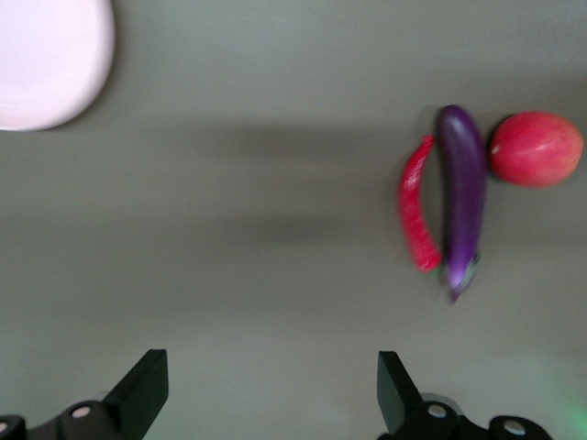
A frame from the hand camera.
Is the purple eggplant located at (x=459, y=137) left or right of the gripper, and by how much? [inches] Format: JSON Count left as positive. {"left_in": -6.7}
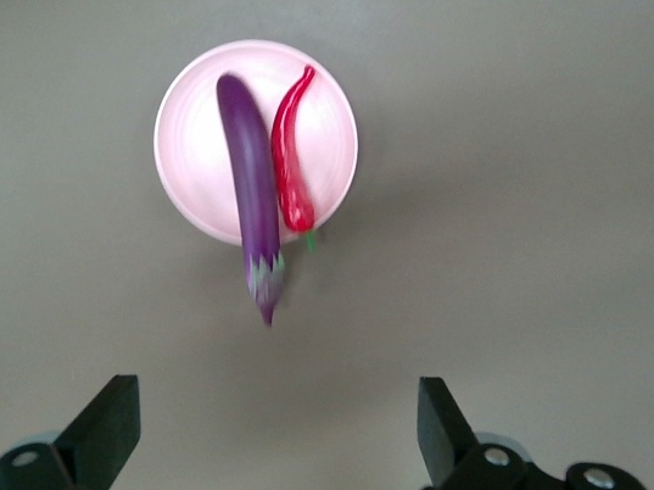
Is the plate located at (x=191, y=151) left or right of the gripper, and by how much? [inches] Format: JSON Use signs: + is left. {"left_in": 4.4}
